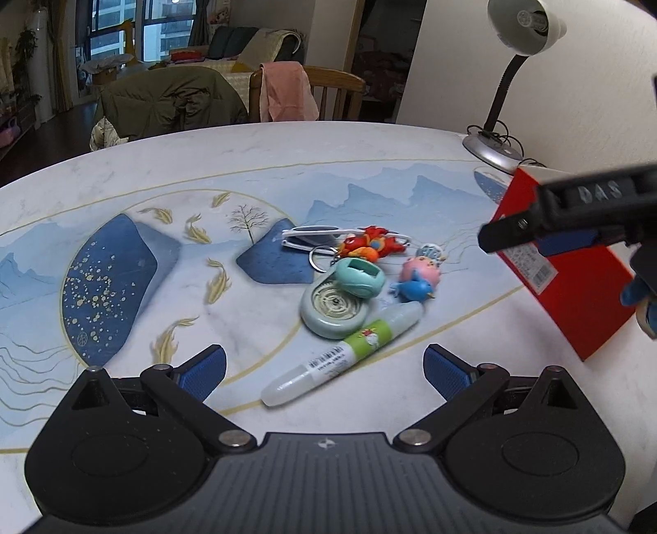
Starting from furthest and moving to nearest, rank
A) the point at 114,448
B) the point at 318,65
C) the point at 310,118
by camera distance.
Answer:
the point at 318,65 > the point at 310,118 > the point at 114,448

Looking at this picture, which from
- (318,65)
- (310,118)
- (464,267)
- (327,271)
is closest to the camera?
(327,271)

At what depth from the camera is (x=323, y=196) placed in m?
0.365

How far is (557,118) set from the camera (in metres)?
0.600

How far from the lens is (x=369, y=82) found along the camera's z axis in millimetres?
3039

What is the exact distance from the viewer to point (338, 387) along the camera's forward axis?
0.202 metres

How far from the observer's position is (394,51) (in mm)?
3468

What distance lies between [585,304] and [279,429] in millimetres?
314

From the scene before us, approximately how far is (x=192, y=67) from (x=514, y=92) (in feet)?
3.628

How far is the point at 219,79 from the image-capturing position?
0.903 metres

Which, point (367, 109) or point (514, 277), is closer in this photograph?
point (514, 277)

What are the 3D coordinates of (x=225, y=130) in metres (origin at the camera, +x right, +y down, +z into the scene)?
(-0.177, -0.252, 0.480)

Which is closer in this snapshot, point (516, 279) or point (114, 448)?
point (114, 448)

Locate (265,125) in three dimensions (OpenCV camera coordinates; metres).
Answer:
(-0.110, -0.271, 0.512)

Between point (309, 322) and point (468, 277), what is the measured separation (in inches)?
7.30

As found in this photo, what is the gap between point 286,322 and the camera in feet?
0.768

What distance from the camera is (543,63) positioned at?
22.08 inches

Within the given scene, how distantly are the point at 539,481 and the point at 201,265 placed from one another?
273 millimetres

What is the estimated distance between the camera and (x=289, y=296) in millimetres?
252

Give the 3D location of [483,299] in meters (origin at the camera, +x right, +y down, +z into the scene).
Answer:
(0.160, 0.026, 0.285)

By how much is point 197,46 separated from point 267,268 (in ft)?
15.197

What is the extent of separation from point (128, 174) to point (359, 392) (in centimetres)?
39.9

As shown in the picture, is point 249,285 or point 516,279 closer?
point 249,285
